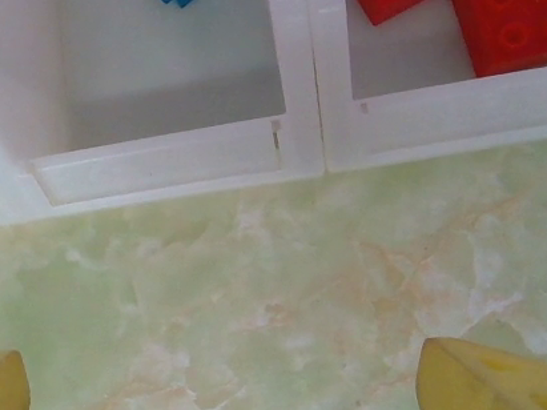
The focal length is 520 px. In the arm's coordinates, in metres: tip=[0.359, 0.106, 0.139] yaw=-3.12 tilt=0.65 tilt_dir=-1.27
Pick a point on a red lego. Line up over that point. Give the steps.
Red lego: pixel (514, 12)
Where the gripper would land: (282, 309)
Gap right in the picture ~ 0.092 m
Gap up in the picture ~ 0.108 m
Picture right, in the arm's axes = (cos(yaw), sin(yaw)) = (cos(-3.12), sin(-3.12)) = (-1.000, -0.022)
Picture up, in the arm's axes = (-sin(yaw), cos(yaw)) = (0.022, -1.000)
Move = gap right * picture right + gap up * picture up = 0.092 * (-1.000, -0.022) + 0.108 * (0.022, -1.000) = (-0.090, -0.110) m
New position = tip + move = (0.359, 0.106) + (-0.090, -0.110) = (0.269, -0.004) m
Length of the move = sqrt((-0.090)**2 + (-0.110)**2) = 0.142 m
Already lined up (within 0.02 m)? 0.142 >= 0.02, so no
